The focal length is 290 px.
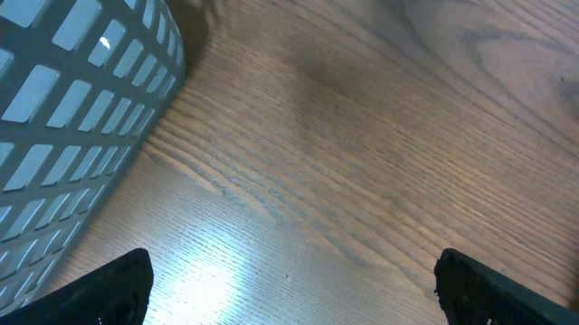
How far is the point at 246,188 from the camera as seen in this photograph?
0.949 feet

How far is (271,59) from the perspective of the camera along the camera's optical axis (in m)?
0.293

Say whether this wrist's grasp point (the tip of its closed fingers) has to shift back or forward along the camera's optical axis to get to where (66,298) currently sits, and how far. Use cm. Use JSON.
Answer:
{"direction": "back", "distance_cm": 3.0}

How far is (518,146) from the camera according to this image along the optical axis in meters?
0.293

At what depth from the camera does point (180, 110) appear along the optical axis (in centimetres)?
29.0

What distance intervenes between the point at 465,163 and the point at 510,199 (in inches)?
2.28

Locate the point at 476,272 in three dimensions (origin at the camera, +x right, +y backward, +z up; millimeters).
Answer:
(47, -74, -28)

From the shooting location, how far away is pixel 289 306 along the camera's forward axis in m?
0.287

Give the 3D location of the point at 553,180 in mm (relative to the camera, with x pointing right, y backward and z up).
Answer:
(264, -293, -17)

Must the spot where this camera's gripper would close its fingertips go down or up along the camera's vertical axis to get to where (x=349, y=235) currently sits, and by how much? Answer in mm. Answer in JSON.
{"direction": "down", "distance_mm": 37}

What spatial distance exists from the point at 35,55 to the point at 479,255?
0.362 m

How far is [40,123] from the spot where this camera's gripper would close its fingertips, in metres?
0.129

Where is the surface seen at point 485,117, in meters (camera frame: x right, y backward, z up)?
(0.195, -0.294, 0.046)

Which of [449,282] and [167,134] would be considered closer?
[449,282]

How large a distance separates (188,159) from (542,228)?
1.181 feet

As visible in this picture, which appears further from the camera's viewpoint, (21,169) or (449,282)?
(21,169)

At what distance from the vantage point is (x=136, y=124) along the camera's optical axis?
23.5cm

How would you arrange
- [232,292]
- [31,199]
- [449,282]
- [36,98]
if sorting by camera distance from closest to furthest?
[449,282]
[36,98]
[31,199]
[232,292]

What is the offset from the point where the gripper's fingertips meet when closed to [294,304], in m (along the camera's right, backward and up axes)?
(0.003, -0.192, -0.105)

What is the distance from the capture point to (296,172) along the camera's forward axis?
29.0cm

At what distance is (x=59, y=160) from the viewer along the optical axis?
0.162 meters

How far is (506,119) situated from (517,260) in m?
0.142

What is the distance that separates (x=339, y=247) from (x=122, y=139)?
0.707ft

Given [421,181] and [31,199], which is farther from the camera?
[421,181]

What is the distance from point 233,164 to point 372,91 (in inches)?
6.13

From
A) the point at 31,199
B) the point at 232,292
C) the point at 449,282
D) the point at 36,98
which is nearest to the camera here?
the point at 449,282

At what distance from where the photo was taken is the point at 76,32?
0.123 m
